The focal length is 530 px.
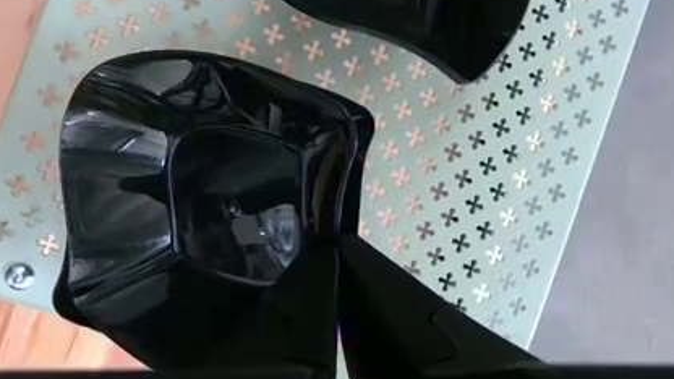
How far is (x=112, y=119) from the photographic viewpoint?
5.30 inches

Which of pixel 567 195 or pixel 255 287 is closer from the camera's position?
pixel 255 287

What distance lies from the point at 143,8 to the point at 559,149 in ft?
0.551

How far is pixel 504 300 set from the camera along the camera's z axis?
217 mm

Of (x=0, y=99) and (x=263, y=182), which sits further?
(x=0, y=99)

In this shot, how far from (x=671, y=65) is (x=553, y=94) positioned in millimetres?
1505

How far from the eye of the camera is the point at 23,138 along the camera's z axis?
16.6cm

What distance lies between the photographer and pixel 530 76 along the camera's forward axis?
0.214 meters

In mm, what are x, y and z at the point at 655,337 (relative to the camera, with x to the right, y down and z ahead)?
(853, 398, 1507)

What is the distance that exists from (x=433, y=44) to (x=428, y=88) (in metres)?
0.037

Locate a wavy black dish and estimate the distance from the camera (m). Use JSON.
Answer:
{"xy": [198, 214], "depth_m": 0.134}

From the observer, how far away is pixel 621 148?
4.703 ft

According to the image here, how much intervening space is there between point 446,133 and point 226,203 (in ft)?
0.342

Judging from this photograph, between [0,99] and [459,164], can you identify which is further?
[0,99]

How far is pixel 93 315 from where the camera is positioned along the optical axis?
0.140m

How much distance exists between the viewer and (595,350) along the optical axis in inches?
57.52

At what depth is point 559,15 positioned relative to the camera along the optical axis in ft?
0.701

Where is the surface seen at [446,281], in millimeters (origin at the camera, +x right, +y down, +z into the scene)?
(42, 35, 211)
